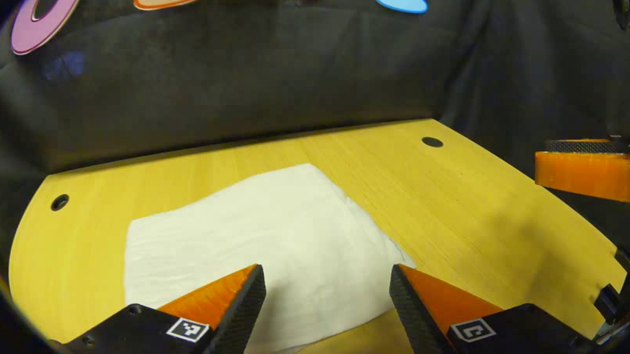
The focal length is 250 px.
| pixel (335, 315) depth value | 19.2 cm. |
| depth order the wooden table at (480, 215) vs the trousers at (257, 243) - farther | The wooden table. |
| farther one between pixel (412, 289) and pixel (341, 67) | Pixel (341, 67). |
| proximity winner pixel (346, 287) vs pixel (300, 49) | Pixel (346, 287). |
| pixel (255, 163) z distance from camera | 42.5 cm. |
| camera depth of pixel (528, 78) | 48.7 cm. |
